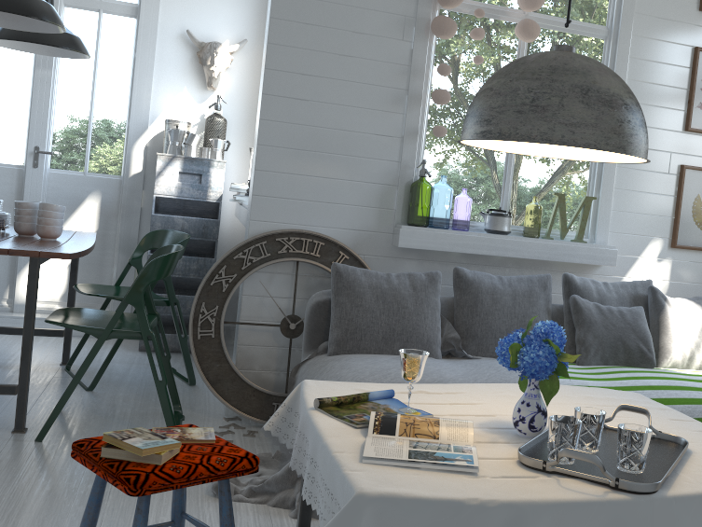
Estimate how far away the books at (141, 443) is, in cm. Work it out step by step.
Edge pixels: (103, 435), (180, 445)
True size ≈ 23.0 cm
Size in the image = √((180 − 103)² + (445 − 435)²) = 78 px
Focal length ≈ 830 px
Depth = focal length × true size ÷ size in the image = 830 × 23.0 ÷ 78 = 244.7 cm
